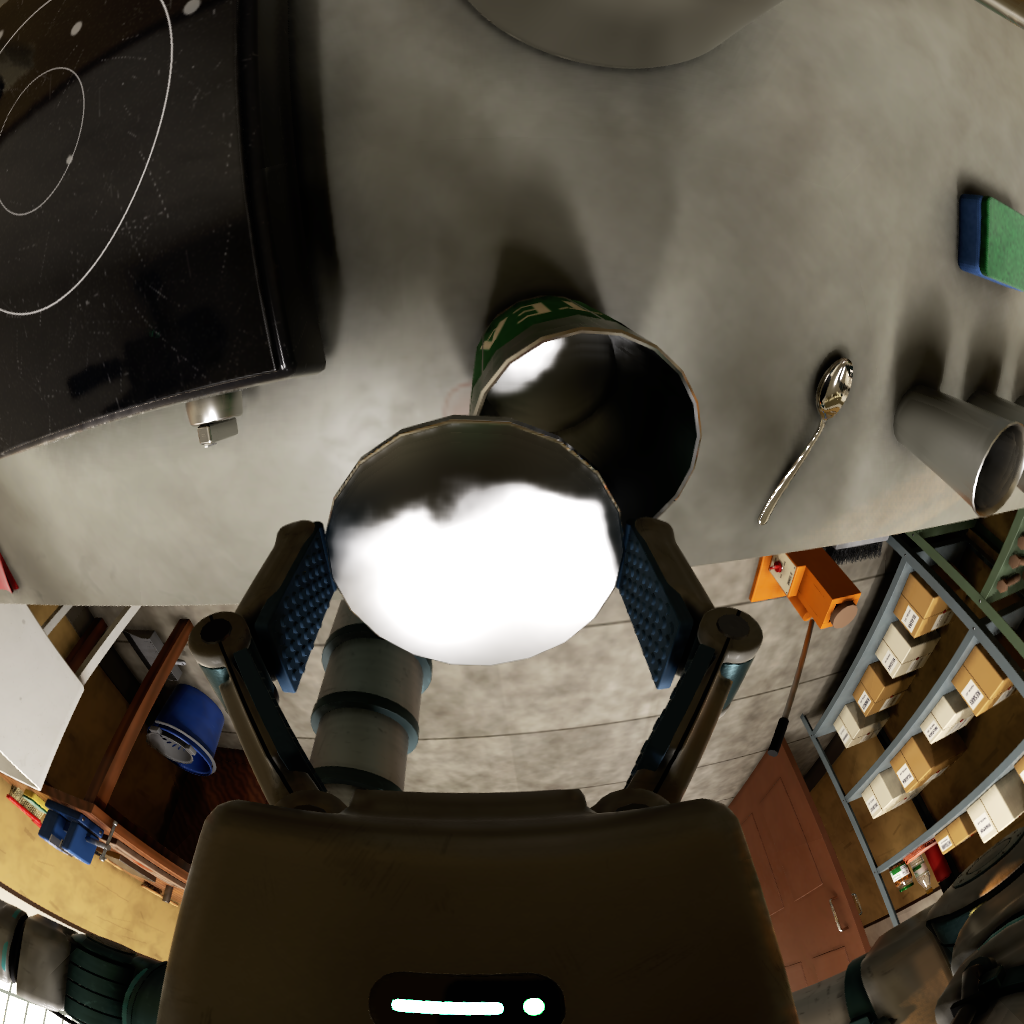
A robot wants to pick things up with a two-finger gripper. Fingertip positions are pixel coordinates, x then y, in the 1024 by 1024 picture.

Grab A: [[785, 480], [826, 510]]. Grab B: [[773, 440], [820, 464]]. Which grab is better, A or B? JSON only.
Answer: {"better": "B", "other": "slips"}

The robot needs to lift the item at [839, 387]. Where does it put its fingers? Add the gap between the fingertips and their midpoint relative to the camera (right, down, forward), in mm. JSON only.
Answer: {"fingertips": [[788, 419], [832, 434]], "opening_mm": 45, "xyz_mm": [210, -60, 286]}

